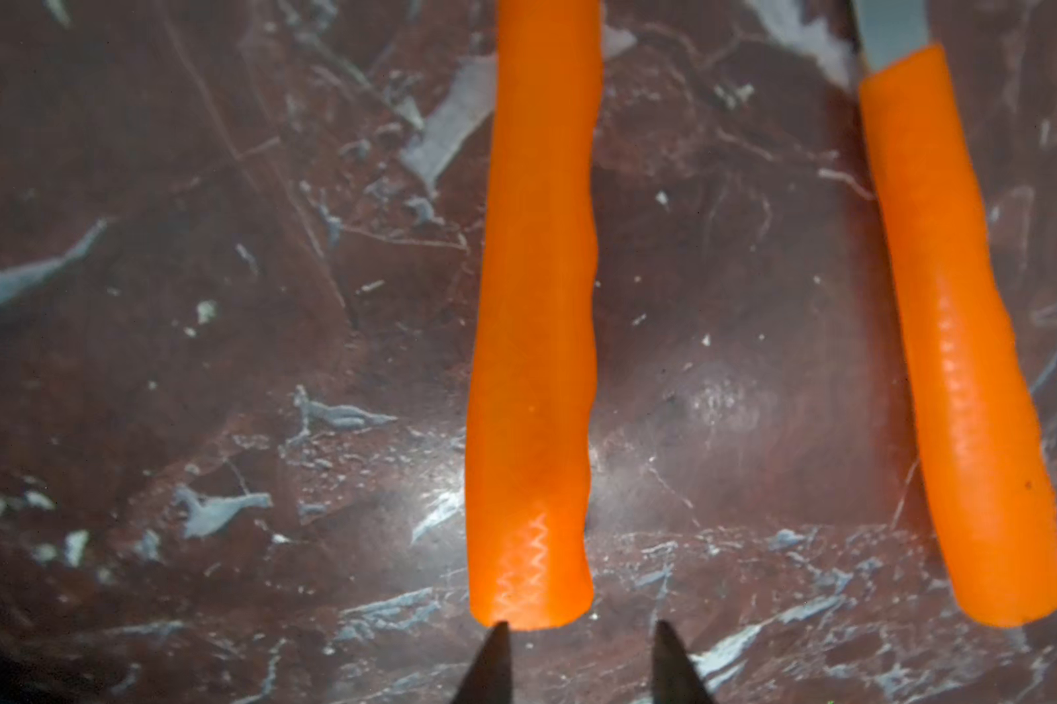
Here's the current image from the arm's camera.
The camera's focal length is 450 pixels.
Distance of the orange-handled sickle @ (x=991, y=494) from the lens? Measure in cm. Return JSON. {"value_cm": 11.1}
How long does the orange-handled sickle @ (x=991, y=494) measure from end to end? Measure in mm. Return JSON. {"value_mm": 141}
